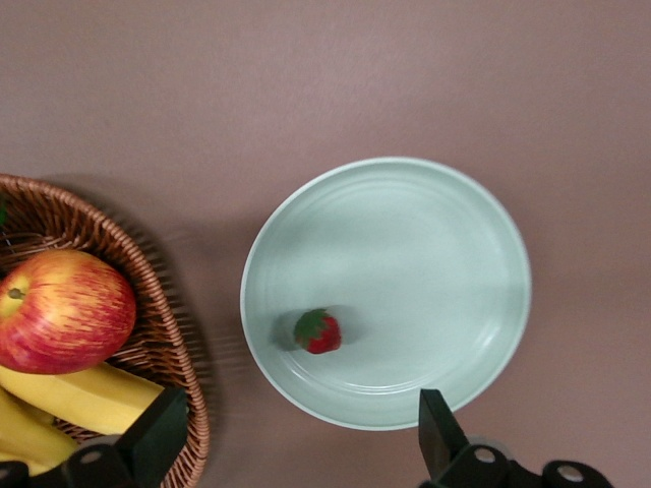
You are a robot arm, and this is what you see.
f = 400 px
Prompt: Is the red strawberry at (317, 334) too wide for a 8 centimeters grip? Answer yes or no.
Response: no

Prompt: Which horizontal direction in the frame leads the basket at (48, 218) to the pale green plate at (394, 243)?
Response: right

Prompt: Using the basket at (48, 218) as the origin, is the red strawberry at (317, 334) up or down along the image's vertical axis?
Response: down

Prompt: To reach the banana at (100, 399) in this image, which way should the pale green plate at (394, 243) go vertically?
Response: down

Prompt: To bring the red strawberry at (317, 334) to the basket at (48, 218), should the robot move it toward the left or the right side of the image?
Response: left

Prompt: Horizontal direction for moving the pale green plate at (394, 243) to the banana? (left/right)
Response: left

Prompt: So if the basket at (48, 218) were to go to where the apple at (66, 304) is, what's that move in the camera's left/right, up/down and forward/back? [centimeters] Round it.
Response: right 4 centimeters, down 5 centimeters, back 4 centimeters

